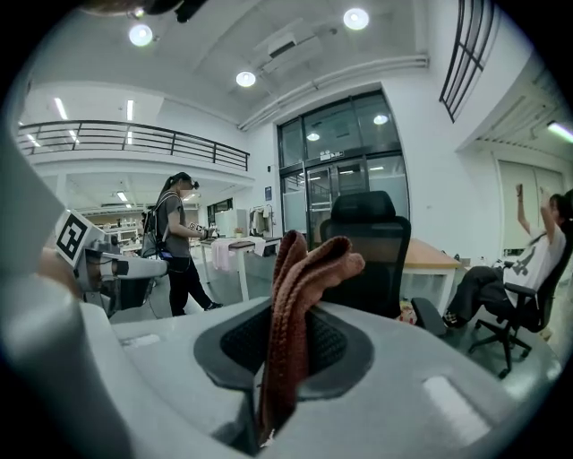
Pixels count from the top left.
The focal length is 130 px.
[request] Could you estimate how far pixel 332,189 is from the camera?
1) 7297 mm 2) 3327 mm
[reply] 2
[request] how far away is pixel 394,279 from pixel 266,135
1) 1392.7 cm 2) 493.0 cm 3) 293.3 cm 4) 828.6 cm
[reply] 2
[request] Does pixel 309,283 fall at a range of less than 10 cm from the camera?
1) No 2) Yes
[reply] 2
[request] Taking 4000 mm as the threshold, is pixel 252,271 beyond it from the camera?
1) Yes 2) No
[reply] 2
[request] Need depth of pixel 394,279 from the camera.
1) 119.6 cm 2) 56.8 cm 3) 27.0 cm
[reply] 2
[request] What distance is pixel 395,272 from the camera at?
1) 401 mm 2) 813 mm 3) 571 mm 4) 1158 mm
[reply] 3
